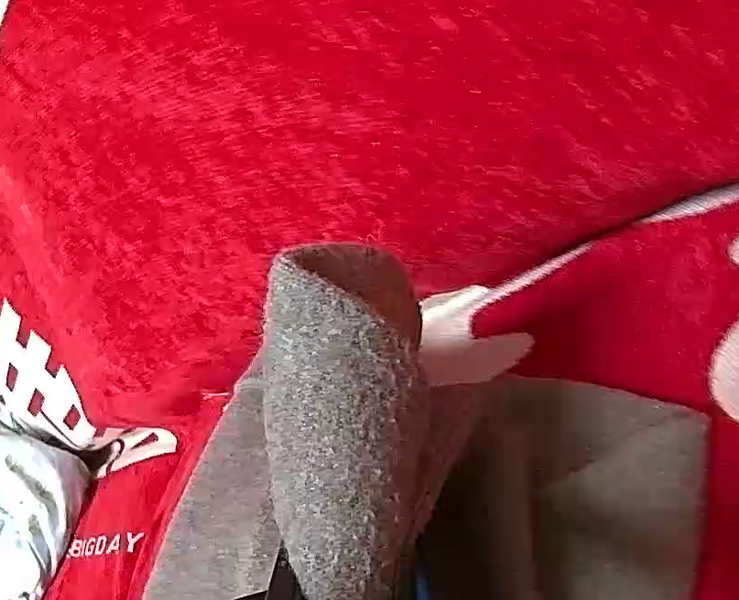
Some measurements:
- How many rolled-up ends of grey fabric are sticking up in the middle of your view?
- Just one
- Give me the range from the camera to the red blanket at (463, 44). Report lengths in cm.
- ~15.8 cm
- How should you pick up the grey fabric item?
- Pinch a fold firmly and lift slowly
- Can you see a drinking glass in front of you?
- No
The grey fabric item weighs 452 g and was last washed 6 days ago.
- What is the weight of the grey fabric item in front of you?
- The grey fabric item weighs 452 g.
